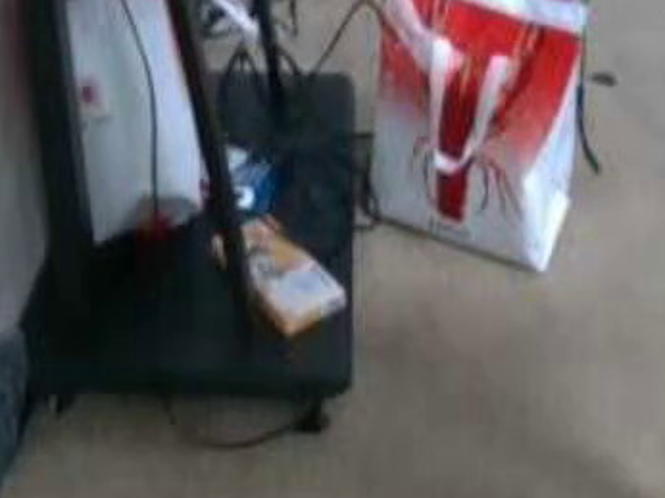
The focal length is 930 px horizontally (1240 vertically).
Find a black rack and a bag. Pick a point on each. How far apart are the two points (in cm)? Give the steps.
Black rack: pixel (131, 314), depth: about 115.7 cm
Bag: pixel (485, 25), depth: about 126.9 cm
Gap across the image: about 54.8 cm
Depth gap = 126.9 - 115.7 = 11.2 cm
Distance = sqrt(gap across the image^2 + depth gap^2) = sqrt(54.8^2 + 11.2^2) = 55.9 cm
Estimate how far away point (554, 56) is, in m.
1.24
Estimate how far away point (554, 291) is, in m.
1.34
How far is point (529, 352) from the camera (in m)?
1.24
